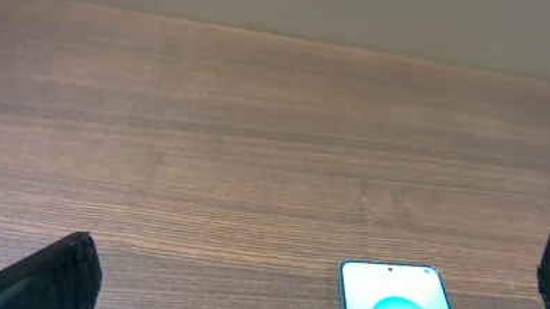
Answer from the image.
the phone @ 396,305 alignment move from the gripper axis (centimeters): 4.6 right and 16.9 down
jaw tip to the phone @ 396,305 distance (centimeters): 21.6
